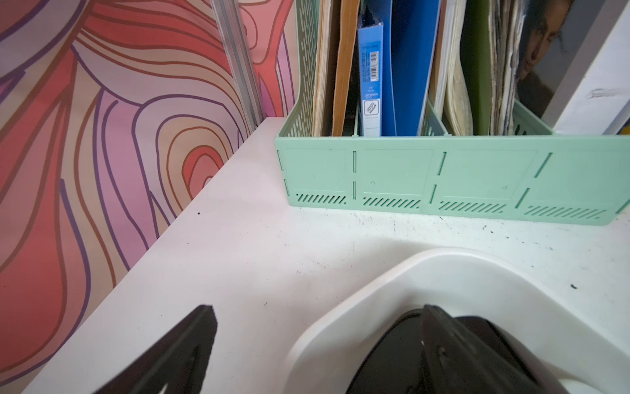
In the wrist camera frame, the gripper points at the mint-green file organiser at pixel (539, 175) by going up.
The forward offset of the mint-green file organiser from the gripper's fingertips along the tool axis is 0.114 m.
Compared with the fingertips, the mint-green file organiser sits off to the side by 0.194 m to the right.
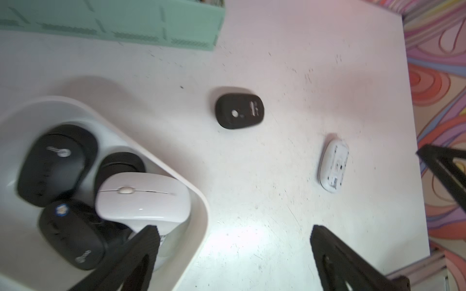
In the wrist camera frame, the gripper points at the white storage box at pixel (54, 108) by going up.
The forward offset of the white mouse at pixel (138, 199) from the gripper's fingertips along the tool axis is 0.075 m.
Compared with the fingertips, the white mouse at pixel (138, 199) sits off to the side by 0.108 m to the left.
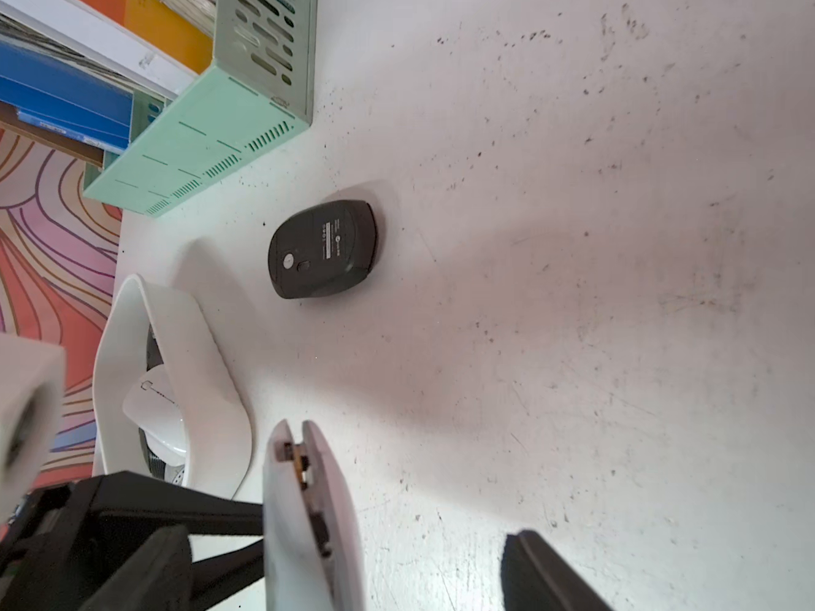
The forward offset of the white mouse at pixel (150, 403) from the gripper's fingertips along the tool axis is 0.221 m.
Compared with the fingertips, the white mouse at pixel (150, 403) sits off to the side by 0.175 m to the left.
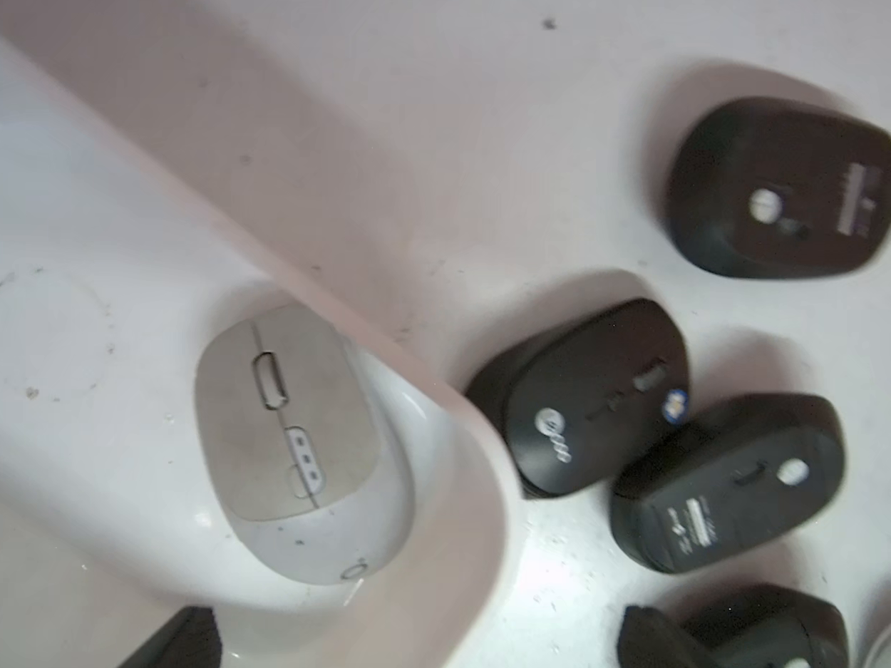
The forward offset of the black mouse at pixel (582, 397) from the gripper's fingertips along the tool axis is 0.092 m.
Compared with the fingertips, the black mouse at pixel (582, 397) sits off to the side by 0.062 m to the right.
